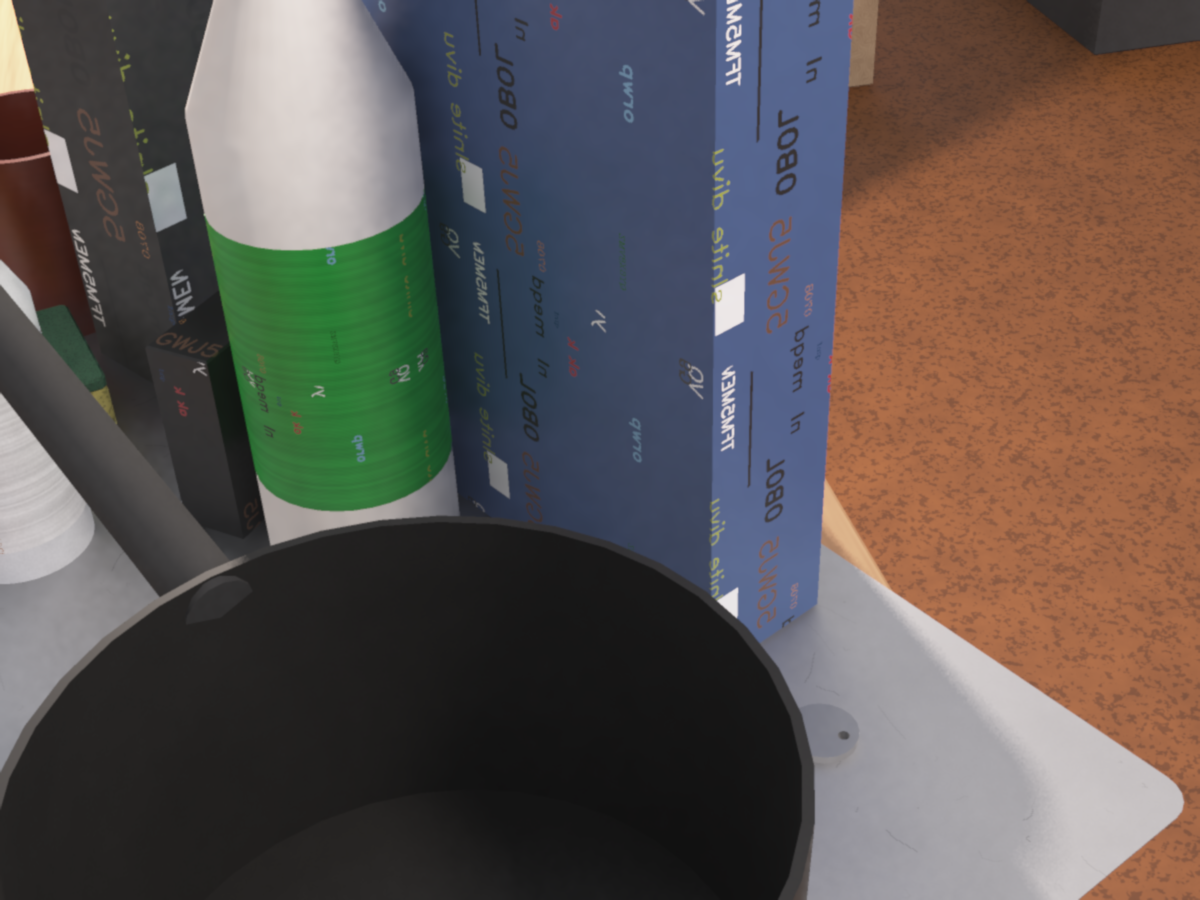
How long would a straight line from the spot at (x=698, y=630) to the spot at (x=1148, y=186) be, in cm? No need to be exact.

227

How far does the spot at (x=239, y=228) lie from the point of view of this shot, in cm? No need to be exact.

54

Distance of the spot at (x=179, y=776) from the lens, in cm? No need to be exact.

48

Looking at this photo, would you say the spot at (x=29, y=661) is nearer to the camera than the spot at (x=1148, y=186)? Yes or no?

Yes.

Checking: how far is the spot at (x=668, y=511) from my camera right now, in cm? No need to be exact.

56

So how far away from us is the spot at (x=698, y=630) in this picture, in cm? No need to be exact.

45

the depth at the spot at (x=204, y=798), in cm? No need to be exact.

49

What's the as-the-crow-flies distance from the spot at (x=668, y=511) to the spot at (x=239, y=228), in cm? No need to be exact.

17

